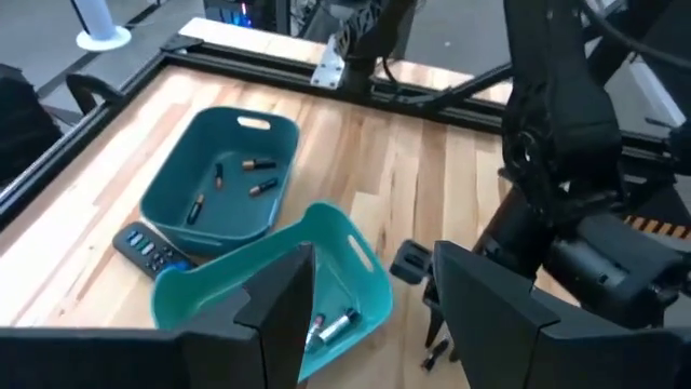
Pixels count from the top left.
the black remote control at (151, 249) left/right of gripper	Left.
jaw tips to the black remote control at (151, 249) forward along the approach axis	269 millimetres.
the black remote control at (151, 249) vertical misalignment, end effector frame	Down: 142 millimetres.
